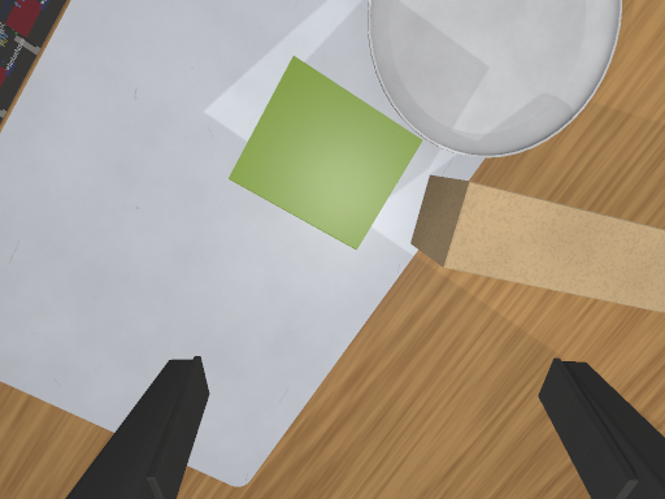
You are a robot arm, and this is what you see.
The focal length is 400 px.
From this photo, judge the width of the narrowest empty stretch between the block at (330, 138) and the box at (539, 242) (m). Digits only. 0.033
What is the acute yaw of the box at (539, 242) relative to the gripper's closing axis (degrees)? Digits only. 13
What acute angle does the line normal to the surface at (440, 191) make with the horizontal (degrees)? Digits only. 0
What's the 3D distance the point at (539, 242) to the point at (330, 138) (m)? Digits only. 0.138
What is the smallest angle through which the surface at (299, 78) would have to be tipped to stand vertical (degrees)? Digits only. 90
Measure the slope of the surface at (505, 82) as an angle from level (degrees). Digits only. 0
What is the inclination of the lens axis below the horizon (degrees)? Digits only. 75
